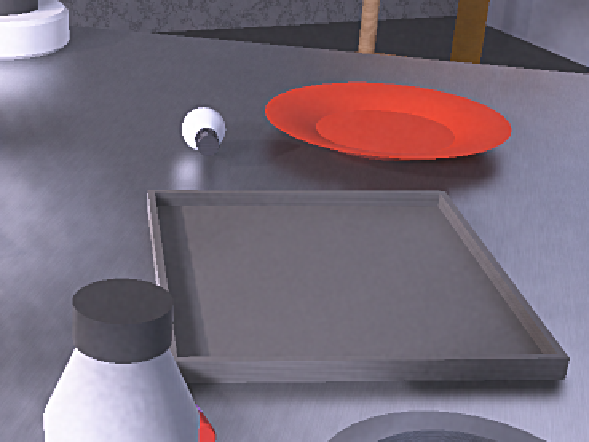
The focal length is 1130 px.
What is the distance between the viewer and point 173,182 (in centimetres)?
79.3

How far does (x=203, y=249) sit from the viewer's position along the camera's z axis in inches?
26.96

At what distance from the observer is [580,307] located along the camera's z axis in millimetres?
657

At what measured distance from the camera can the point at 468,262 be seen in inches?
27.39

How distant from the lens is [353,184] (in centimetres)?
81.3

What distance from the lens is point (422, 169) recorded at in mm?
850
